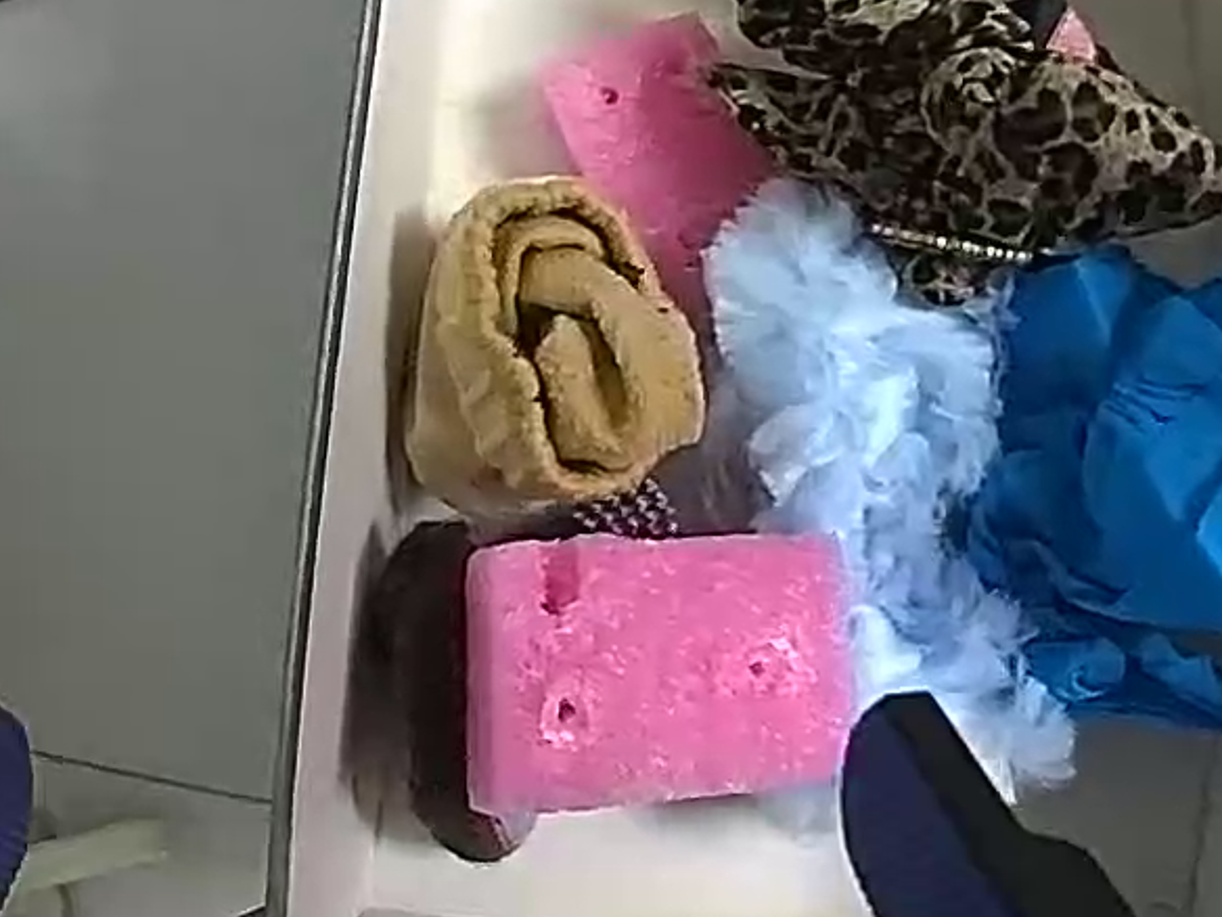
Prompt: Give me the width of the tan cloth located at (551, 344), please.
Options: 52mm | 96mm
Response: 52mm

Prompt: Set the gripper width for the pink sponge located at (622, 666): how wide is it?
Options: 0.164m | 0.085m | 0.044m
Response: 0.044m

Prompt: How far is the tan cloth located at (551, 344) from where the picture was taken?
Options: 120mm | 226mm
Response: 226mm

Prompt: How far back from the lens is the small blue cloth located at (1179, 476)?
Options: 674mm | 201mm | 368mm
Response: 201mm

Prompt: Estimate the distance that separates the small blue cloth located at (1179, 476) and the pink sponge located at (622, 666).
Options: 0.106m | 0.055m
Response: 0.106m

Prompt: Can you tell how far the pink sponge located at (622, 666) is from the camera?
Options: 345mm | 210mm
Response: 210mm

